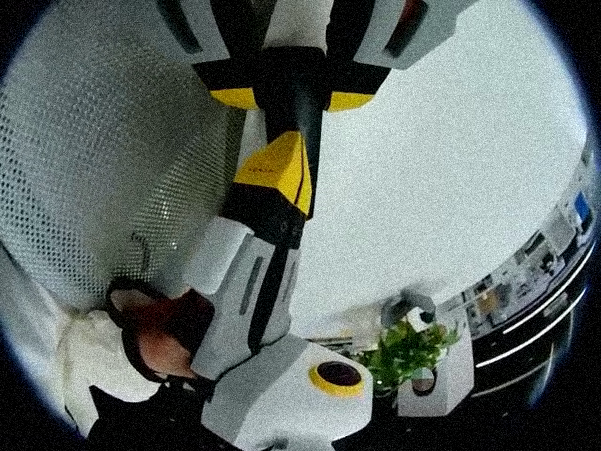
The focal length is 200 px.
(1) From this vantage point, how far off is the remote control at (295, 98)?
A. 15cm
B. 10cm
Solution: B
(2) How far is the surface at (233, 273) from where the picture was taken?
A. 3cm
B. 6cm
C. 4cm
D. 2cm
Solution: B
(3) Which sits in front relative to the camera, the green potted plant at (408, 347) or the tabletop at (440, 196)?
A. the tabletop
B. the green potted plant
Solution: A
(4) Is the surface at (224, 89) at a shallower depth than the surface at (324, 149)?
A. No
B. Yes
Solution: B
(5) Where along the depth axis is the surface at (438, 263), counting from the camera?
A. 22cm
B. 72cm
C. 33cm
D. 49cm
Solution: C
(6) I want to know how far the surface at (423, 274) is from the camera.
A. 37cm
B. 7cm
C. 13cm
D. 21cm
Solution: A
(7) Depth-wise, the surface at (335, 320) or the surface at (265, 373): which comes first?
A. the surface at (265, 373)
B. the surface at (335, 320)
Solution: A
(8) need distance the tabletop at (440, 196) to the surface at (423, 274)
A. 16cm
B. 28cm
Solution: B
